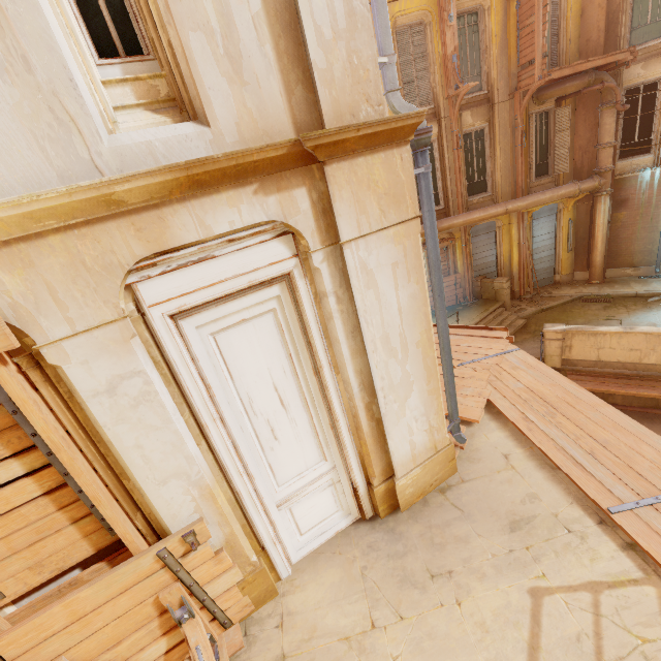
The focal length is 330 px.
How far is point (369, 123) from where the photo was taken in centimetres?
285

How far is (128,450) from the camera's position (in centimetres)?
287

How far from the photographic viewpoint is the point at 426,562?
3.99 m

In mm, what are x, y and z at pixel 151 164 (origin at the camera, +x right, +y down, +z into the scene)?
(-1397, -1292, 2576)

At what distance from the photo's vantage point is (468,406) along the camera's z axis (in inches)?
238

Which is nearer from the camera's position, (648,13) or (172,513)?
(172,513)

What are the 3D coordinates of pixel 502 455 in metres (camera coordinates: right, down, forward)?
(2.63, 1.92, 5.05)

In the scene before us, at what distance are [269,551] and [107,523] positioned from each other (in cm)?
181

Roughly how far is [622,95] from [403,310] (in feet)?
53.4

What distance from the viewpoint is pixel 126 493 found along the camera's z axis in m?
3.11

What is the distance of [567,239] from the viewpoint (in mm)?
15625

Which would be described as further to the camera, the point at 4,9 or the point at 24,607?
the point at 24,607

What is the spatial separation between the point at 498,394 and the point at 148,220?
6137 mm

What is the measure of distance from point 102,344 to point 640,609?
17.8 feet

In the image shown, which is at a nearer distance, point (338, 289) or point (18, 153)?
point (18, 153)

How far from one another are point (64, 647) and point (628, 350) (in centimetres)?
1411

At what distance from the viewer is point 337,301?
3451 mm

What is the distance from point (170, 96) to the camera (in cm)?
271

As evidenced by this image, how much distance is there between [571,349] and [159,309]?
506 inches

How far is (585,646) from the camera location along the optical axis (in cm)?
303

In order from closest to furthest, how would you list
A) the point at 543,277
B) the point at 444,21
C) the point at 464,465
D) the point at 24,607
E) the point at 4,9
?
the point at 4,9 < the point at 24,607 < the point at 464,465 < the point at 444,21 < the point at 543,277

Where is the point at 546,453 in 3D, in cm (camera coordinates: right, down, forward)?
(313, 179, 479)

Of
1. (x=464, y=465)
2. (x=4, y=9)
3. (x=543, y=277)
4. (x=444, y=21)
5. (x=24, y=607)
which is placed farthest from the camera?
(x=543, y=277)
